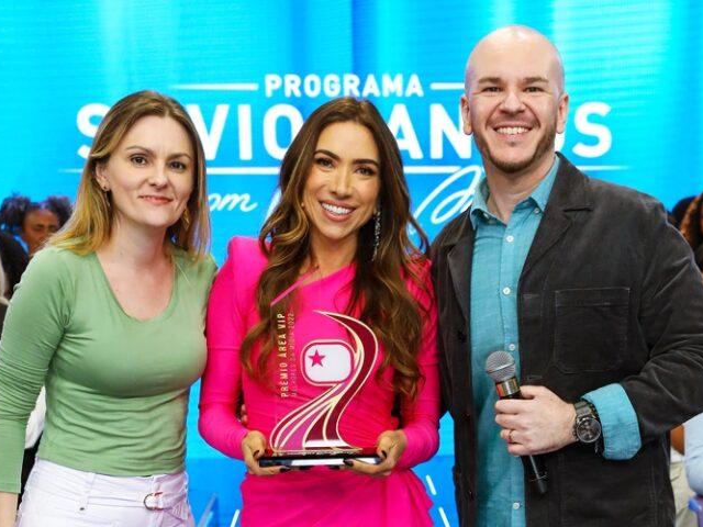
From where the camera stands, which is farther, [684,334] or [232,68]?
[232,68]

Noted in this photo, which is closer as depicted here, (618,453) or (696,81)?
(618,453)

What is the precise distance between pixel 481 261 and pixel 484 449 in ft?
1.47

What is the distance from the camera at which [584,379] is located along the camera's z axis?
6.79ft

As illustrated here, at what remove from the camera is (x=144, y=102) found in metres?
2.28

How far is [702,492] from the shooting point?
326 cm

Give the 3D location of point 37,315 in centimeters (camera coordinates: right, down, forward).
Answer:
(-72, 12, 213)

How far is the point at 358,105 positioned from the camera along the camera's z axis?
2348 mm

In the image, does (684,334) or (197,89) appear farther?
(197,89)

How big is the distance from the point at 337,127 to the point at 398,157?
0.17 m

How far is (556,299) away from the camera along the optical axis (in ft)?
6.78

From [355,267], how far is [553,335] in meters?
0.57

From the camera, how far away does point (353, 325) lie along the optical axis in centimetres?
226

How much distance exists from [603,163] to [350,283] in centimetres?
381

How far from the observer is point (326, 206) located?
2292mm

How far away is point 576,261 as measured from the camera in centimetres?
207

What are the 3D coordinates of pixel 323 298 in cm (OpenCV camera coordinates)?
(-7, 9, 232)

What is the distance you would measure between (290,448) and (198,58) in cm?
388

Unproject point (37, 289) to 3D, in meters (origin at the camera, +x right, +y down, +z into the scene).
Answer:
(-0.73, 0.06, 2.14)

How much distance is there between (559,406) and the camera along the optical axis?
76.5 inches

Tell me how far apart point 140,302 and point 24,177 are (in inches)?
147
